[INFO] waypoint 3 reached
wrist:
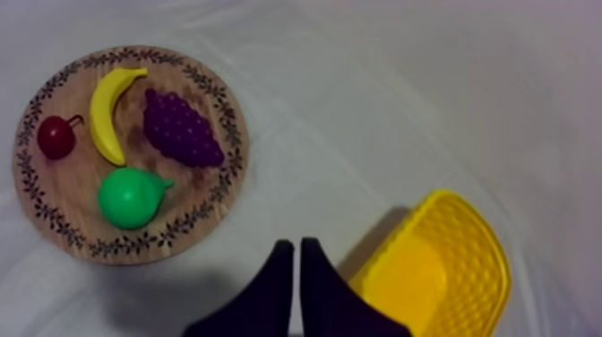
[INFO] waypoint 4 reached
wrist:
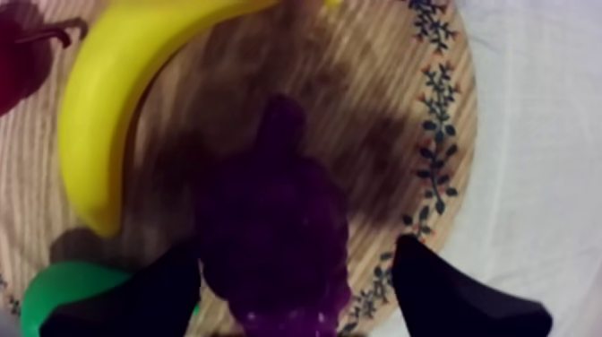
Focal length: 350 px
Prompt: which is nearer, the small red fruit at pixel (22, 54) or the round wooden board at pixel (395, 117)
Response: The nearer one is the small red fruit.

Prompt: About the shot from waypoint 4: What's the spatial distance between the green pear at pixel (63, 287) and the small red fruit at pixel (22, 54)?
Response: It comes to 3.8 inches.

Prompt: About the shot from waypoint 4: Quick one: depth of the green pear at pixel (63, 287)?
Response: I'd estimate 4.4 inches.

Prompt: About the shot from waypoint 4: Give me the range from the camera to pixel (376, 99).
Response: Roughly 6.0 inches.

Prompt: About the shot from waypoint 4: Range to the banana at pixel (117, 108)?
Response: I'd say 4.2 inches.

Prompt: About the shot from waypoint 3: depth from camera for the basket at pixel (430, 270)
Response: It's about 18.1 inches away.

